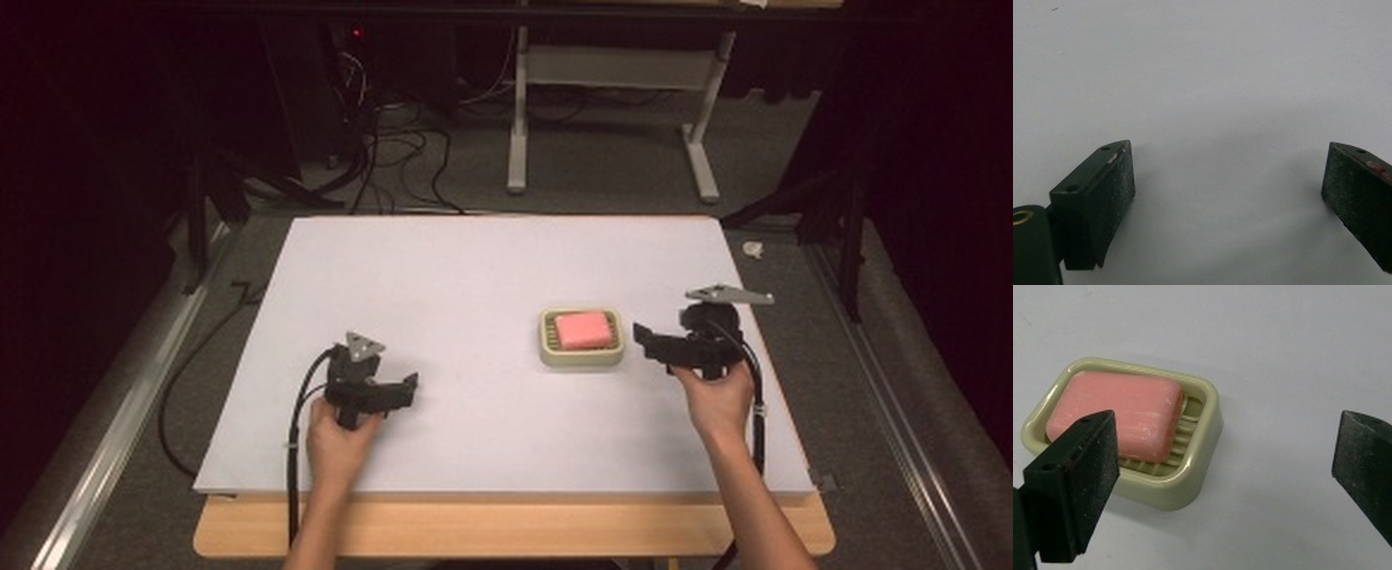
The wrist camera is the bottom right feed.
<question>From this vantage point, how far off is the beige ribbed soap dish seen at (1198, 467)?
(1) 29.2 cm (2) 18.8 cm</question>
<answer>(2) 18.8 cm</answer>
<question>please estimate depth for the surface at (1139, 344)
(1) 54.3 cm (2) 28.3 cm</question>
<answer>(2) 28.3 cm</answer>
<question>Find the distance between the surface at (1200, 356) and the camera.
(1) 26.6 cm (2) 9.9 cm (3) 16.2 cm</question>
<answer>(1) 26.6 cm</answer>
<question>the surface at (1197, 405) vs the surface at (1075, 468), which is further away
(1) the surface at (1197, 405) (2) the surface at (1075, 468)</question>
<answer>(1) the surface at (1197, 405)</answer>
